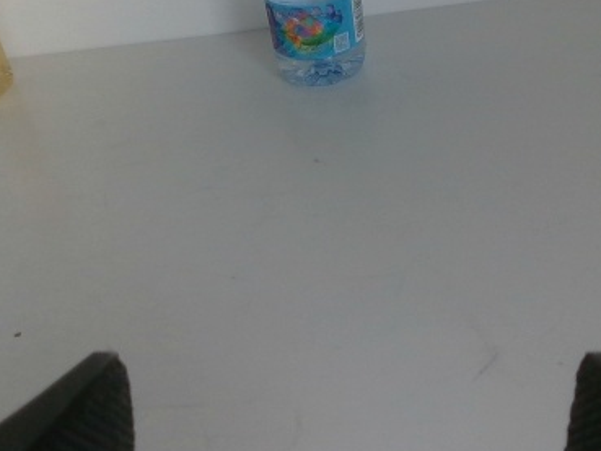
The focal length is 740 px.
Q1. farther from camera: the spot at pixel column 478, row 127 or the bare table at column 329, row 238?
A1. Of the two, the spot at pixel column 478, row 127 and the bare table at column 329, row 238, the farther is the spot at pixel column 478, row 127.

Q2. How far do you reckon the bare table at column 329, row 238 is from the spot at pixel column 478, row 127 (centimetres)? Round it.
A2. The 3D distance between the bare table at column 329, row 238 and the spot at pixel column 478, row 127 comes to 13 cm.

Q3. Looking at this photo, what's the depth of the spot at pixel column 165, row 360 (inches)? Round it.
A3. The range from the camera to the spot at pixel column 165, row 360 is 13 in.

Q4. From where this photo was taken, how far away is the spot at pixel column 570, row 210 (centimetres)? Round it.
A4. The spot at pixel column 570, row 210 sits 37 cm from the camera.

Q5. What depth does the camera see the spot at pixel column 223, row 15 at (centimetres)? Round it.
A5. Seen from the camera, the spot at pixel column 223, row 15 lies at a depth of 61 cm.

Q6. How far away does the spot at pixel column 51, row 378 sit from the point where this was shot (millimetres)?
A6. The camera is separated from the spot at pixel column 51, row 378 by 325 mm.

